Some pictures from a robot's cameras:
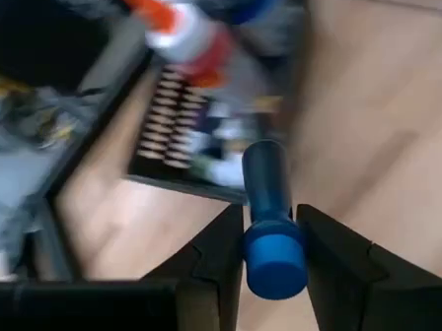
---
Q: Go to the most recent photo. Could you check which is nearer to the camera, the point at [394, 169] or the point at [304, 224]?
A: It looks like the point at [304, 224] is nearer.
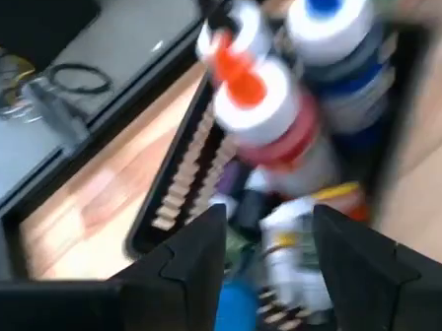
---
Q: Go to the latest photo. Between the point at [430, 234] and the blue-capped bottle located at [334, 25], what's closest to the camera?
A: The blue-capped bottle located at [334, 25], it seems.
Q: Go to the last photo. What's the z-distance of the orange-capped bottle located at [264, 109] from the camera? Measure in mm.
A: It's 105 millimeters away.
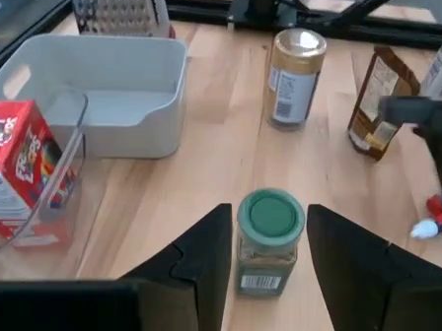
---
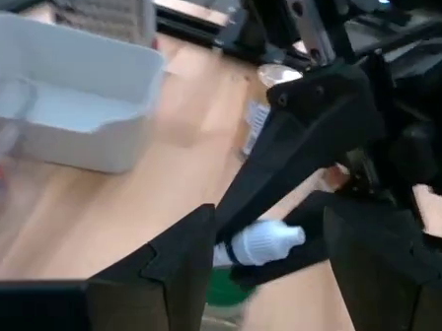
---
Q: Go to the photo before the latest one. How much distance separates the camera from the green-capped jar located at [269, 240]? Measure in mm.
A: Estimated at 198 millimeters.
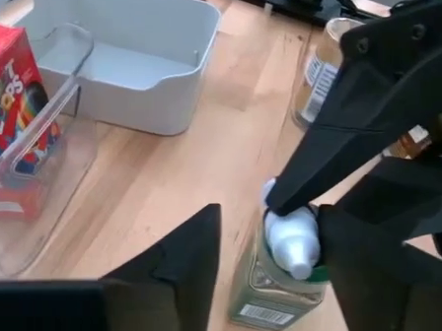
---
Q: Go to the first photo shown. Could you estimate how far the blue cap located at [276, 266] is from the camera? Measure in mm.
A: The blue cap located at [276, 266] sits about 78 millimeters away.
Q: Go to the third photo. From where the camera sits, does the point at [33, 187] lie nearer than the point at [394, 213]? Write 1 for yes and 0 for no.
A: 1
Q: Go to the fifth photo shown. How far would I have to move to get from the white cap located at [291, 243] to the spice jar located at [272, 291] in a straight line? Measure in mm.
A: I get 79 millimeters.
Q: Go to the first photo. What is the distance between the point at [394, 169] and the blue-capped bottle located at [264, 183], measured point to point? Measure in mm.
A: Around 106 millimeters, point to point.
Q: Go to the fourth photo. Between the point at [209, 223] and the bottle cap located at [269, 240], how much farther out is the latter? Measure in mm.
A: It's 22 millimeters farther away.
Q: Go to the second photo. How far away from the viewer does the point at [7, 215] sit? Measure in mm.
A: Roughly 283 millimeters.
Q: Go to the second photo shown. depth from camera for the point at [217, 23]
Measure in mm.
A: I'd say 120 millimeters.
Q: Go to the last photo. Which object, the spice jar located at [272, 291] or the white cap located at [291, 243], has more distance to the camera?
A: The spice jar is the more distant one.
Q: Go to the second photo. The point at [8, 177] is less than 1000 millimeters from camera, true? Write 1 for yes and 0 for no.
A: 0
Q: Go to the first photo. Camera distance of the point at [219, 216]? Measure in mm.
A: It's roughly 96 millimeters from the lens.
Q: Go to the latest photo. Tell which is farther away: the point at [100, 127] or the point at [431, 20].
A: The farther one is the point at [100, 127].
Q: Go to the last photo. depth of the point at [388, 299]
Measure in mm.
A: Looks like 62 millimeters.
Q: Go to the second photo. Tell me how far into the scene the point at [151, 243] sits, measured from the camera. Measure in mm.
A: About 171 millimeters from the camera.
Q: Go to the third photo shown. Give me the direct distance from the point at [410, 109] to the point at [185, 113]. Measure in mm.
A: Roughly 268 millimeters.
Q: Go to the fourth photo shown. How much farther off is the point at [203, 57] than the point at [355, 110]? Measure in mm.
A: Depth difference is 446 millimeters.
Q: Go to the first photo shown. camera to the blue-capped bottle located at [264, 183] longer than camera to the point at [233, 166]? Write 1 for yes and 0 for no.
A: 0
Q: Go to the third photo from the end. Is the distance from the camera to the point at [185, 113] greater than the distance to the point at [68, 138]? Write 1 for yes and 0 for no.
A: 1
